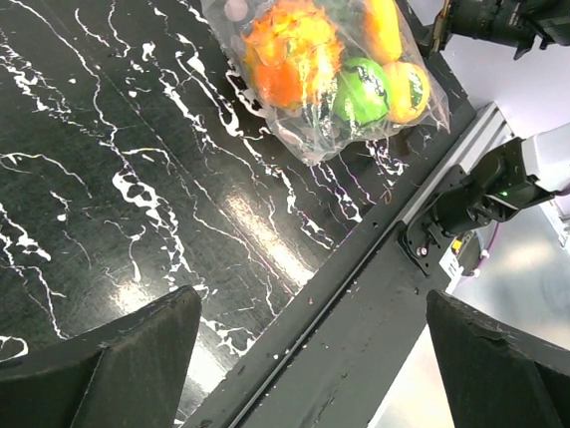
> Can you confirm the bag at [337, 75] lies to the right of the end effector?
Yes
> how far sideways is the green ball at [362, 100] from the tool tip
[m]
0.05 m to the right
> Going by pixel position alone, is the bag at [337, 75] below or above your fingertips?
Above
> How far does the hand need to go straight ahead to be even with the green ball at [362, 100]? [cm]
~31 cm
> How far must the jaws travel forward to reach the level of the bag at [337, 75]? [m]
~0.31 m
